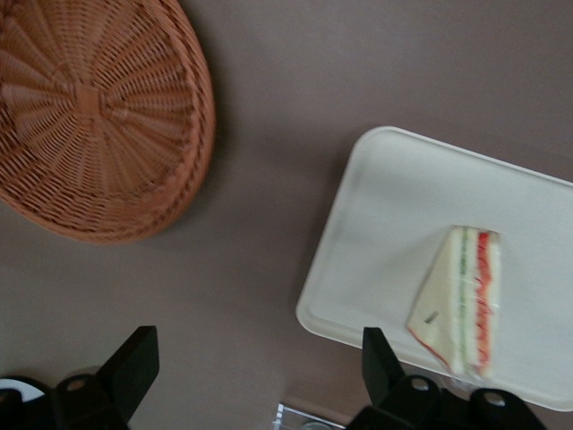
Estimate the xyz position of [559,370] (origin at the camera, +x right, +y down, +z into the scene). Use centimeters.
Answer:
(32.5, 18.1, 41.7)

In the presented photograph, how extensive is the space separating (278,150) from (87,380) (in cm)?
29.2

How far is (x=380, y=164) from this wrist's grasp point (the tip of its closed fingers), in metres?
0.24

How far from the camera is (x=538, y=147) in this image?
329 mm

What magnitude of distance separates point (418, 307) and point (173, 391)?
1.265 ft

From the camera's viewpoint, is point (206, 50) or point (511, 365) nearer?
point (206, 50)

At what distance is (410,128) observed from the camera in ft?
1.11

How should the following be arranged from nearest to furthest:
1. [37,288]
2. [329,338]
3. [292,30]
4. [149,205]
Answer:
1. [292,30]
2. [149,205]
3. [329,338]
4. [37,288]

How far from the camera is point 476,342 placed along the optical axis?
1.056 feet

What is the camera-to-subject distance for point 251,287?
436mm

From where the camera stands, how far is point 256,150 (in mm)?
369

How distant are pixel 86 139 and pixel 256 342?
32.3 cm

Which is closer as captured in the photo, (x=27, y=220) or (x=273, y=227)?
(x=273, y=227)

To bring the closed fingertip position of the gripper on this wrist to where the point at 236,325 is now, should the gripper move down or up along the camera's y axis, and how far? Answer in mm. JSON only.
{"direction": "down", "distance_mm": 89}

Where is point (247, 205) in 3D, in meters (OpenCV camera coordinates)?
(-0.047, -0.016, 0.395)

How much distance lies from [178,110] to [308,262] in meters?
0.22

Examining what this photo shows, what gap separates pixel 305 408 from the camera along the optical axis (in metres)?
0.50

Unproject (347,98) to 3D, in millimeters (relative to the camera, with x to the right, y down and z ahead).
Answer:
(57, -118, 338)

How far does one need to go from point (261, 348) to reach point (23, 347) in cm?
38.3

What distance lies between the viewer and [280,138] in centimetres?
36.1

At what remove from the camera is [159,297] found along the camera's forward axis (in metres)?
0.46

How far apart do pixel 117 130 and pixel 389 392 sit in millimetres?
374

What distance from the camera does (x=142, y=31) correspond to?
1.083 ft

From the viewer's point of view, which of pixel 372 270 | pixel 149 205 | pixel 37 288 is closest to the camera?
pixel 149 205

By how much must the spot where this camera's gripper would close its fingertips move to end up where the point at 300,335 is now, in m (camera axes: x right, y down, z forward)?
(0.027, 0.099, 0.289)

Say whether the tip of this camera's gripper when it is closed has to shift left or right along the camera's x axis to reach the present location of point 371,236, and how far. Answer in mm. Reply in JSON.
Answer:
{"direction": "right", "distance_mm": 103}

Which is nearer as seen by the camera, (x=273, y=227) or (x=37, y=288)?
(x=273, y=227)
